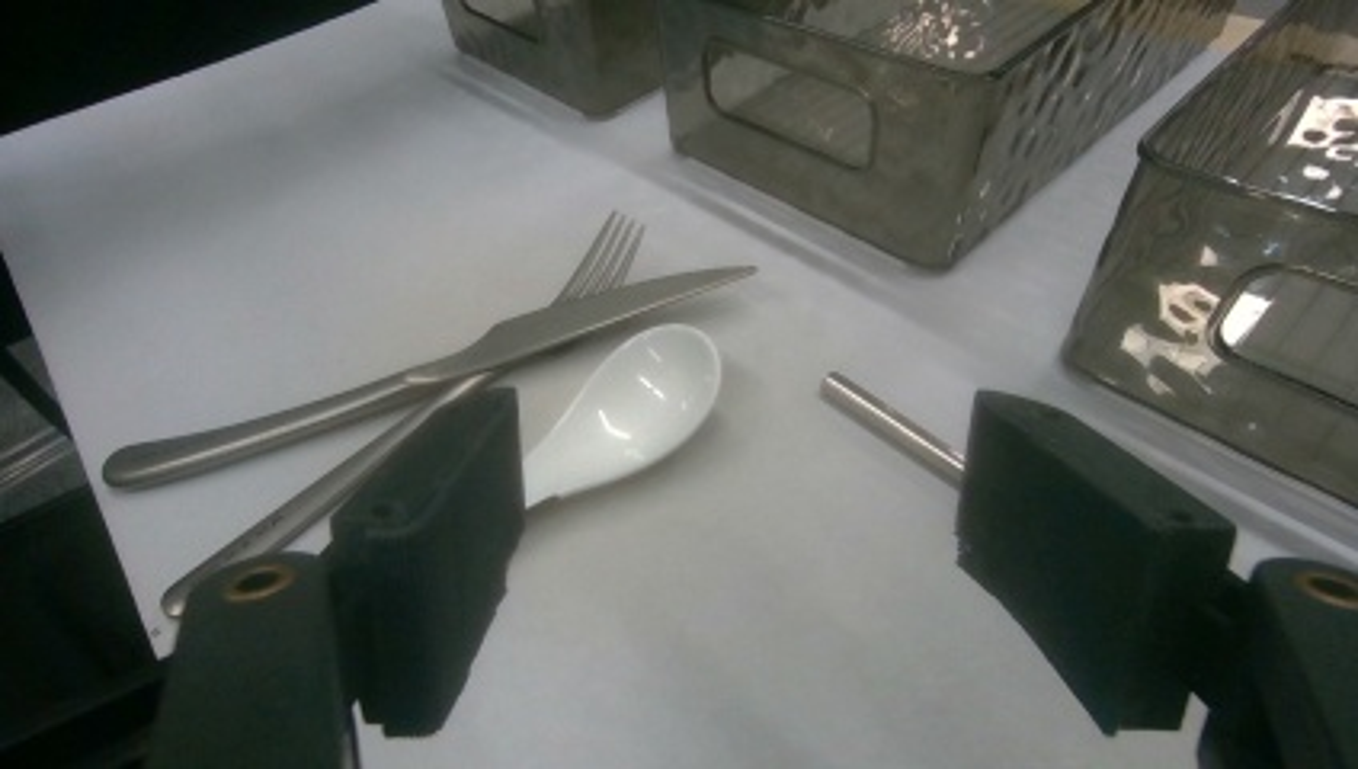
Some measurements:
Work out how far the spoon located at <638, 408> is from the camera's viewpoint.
21.6 cm

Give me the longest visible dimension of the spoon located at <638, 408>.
7.0 cm

